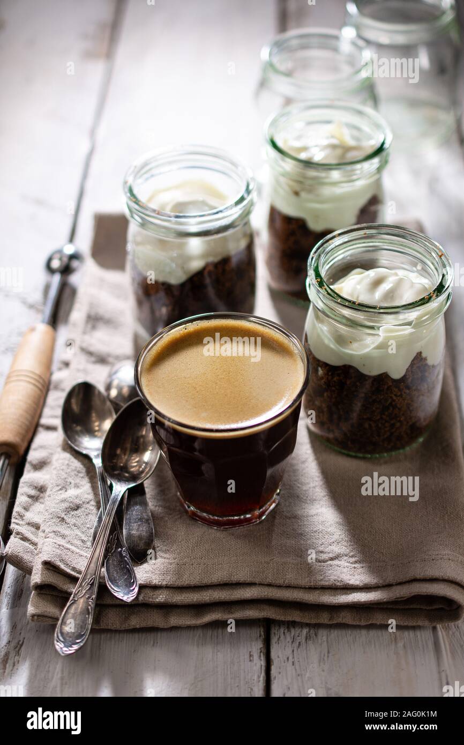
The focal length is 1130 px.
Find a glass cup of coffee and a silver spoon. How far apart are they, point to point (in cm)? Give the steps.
Glass cup of coffee: at (224, 411), depth ≈ 45.6 cm
Silver spoon: at (124, 475), depth ≈ 49.2 cm
Difference in the image plane ≈ 5.3 cm
Depth difference = 49.2 − 45.6 = 3.6 cm
Total distance = √(difference in the image plane² + depth difference²) = √(5.3² + 3.6²) = 6.4 cm
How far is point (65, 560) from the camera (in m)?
0.456
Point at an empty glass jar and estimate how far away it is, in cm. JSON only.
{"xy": [313, 70], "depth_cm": 68.3}
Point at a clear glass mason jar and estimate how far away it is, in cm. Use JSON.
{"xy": [374, 343], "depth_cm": 46.9}
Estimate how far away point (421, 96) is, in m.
0.726
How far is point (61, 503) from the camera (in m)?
0.481
